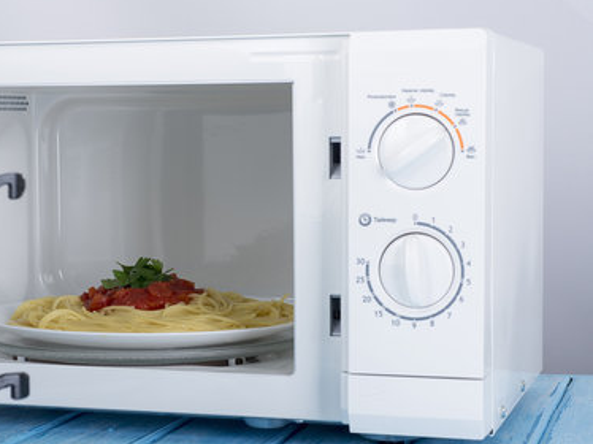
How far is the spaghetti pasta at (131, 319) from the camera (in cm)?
110.4
